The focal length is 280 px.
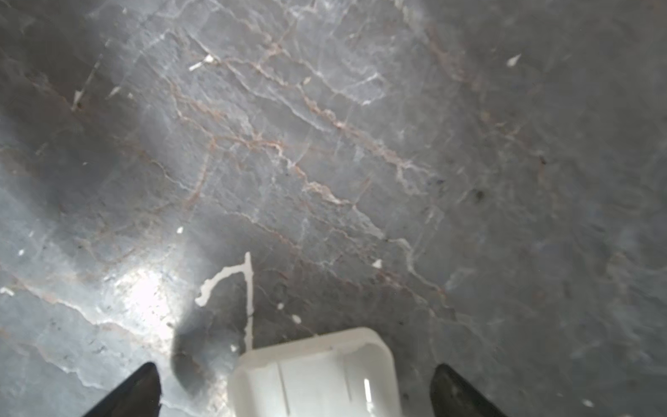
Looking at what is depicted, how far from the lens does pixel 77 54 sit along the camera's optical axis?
0.281 ft

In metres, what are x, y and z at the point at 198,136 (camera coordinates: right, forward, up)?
(-0.047, 0.093, 0.023)

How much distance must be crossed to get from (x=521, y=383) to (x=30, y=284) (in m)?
0.183

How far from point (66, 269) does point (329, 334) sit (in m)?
0.096

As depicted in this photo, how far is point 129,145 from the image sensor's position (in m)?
0.090

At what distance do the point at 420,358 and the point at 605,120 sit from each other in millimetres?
102

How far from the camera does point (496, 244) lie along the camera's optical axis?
110mm

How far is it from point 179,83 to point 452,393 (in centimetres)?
12.4

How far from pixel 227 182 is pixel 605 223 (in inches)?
5.36

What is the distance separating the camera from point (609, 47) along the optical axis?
11.1 centimetres

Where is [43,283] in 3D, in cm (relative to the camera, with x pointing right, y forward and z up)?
(-10.3, 8.8, -2.5)

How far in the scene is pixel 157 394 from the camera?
0.273ft

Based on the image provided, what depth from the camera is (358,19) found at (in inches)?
3.88

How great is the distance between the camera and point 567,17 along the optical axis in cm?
10.9

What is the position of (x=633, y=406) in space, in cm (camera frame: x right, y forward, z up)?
(11.3, 12.2, -7.0)

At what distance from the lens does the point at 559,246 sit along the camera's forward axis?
0.114 metres

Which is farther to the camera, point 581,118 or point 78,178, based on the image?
point 581,118

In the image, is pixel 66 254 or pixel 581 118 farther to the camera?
pixel 581 118

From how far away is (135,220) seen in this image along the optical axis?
0.299 ft

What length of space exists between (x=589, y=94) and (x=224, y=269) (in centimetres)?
14.0
